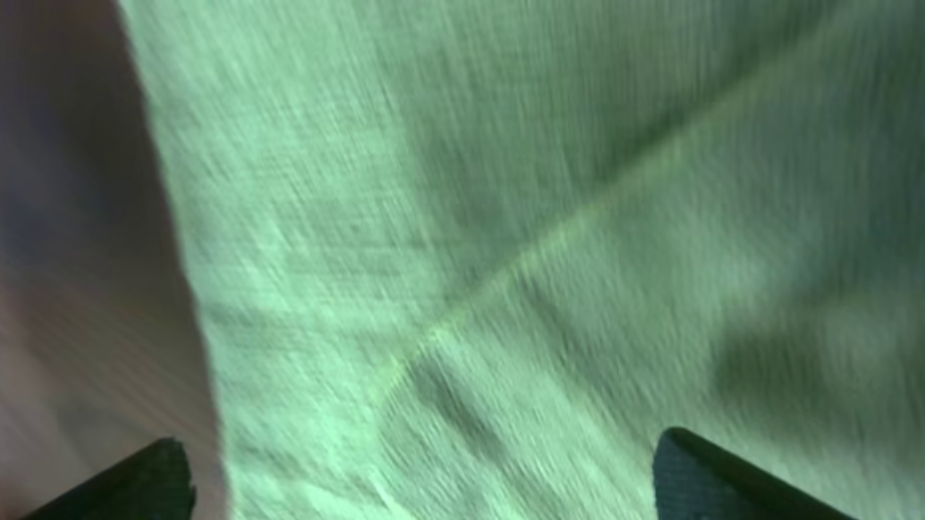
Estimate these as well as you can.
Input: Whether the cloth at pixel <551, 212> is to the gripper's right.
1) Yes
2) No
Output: 1) Yes
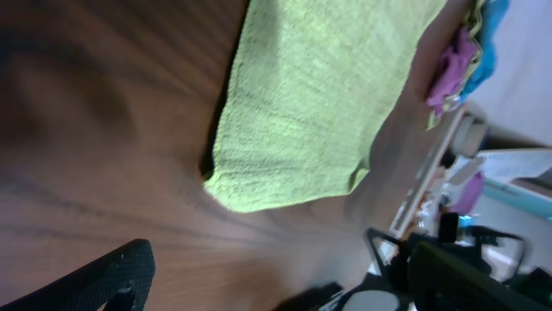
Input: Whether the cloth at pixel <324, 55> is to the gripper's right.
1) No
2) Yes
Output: 2) Yes
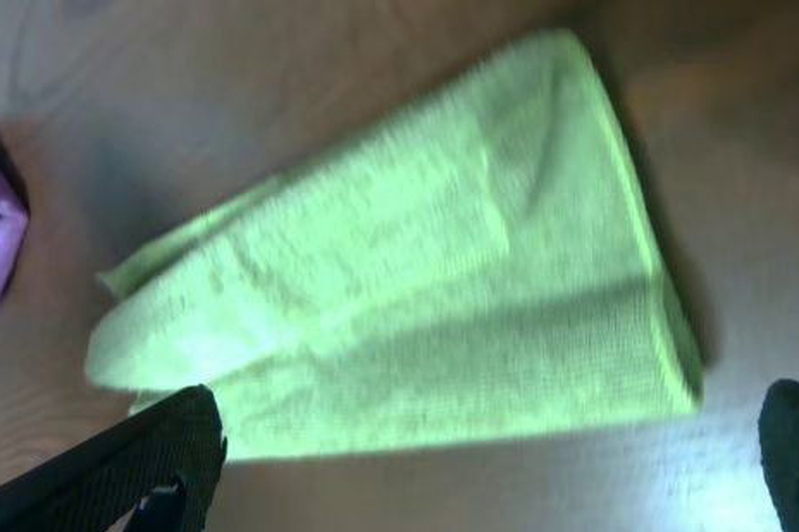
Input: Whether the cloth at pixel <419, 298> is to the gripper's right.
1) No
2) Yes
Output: 1) No
